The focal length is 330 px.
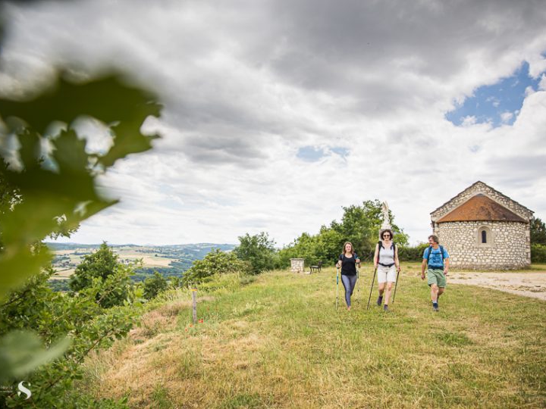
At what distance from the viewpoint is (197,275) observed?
790 inches

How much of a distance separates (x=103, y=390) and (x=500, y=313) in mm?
8690

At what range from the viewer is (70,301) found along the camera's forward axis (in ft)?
8.35

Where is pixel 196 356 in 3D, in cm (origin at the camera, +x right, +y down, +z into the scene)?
(-132, 261, 562)

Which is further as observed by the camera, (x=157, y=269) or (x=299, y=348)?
(x=299, y=348)

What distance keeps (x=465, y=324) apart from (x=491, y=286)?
7.97m

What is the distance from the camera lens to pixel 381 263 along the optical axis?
832cm

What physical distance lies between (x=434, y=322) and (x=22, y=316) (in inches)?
302

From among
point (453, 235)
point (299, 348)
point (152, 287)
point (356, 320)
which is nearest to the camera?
point (299, 348)

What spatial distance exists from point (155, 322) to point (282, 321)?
12.0 feet

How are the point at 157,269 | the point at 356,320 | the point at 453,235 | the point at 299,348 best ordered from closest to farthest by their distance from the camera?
the point at 157,269 → the point at 299,348 → the point at 356,320 → the point at 453,235

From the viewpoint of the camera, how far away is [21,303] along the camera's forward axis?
2016 mm

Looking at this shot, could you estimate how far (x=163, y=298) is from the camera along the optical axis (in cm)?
1356

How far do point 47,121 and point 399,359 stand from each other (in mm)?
5784

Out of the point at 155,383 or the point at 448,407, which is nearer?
the point at 448,407

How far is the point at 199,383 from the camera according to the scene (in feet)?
15.3

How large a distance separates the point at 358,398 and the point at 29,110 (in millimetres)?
4649

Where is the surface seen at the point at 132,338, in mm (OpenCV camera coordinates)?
(-3270, 3130, 7608)

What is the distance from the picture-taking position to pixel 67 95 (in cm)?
37

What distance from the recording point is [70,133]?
405 mm

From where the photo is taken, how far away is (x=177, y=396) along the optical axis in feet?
14.4

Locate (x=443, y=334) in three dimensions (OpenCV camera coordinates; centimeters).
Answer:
(330, 252, 637)

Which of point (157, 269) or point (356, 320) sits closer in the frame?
point (157, 269)
